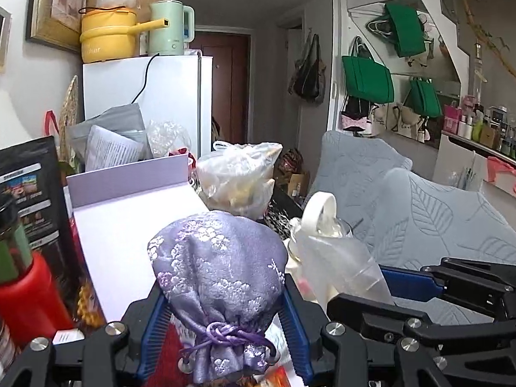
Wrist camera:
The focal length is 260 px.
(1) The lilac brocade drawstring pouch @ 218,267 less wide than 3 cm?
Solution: No.
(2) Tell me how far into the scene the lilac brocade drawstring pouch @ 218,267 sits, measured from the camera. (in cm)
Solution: It's 9.7 cm away.
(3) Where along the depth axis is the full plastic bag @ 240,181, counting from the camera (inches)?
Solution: I'd estimate 19.9 in.
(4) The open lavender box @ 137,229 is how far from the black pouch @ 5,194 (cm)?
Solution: That's roughly 21.2 cm.
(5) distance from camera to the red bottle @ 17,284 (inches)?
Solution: About 8.2 in from the camera.
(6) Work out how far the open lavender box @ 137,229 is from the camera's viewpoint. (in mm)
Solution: Around 395 mm.
